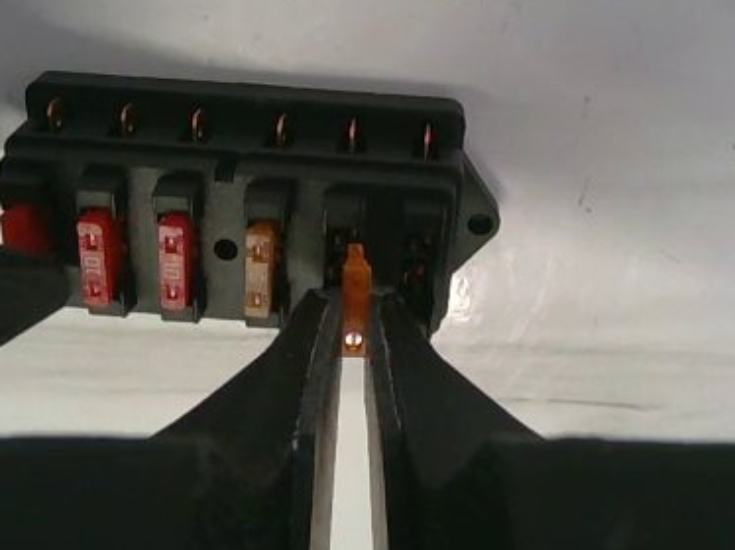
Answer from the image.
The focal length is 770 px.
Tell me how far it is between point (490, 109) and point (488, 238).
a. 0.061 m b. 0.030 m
b
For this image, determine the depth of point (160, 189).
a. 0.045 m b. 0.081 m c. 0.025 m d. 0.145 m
d
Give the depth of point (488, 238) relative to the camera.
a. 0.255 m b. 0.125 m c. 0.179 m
c
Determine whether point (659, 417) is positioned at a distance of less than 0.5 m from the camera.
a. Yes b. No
a
